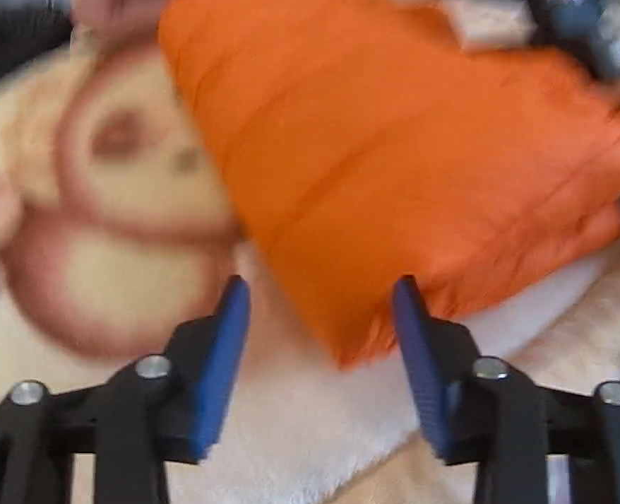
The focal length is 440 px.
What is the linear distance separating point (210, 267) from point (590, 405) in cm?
18.1

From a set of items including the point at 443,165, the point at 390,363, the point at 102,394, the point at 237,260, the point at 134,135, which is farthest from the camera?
the point at 134,135

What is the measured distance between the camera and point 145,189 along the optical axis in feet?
0.815

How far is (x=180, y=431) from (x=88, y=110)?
306 mm

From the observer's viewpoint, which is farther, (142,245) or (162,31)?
(162,31)

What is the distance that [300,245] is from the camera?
0.174 metres

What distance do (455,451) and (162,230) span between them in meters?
0.198

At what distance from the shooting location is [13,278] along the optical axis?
0.205m

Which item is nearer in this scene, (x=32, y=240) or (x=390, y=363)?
(x=390, y=363)

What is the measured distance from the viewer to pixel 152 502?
53mm

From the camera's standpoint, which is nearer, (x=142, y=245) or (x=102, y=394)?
(x=102, y=394)

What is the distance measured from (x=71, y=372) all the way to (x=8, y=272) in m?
0.081

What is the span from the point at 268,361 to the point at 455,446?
0.412 ft

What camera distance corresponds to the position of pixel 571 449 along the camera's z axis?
68mm

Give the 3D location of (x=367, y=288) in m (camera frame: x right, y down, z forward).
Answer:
(0.020, 0.013, 0.154)

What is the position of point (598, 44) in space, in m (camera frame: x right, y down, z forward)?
(0.160, -0.107, 0.180)

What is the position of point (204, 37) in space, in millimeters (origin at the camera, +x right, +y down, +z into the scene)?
(-70, -136, 250)

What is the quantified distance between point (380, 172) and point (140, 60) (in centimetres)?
29.0

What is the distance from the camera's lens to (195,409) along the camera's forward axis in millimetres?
76

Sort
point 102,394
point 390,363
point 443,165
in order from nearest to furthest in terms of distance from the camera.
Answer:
point 102,394
point 443,165
point 390,363

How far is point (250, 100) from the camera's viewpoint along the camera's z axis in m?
0.212

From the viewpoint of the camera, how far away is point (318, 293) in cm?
16.8

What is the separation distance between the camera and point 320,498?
0.493 ft
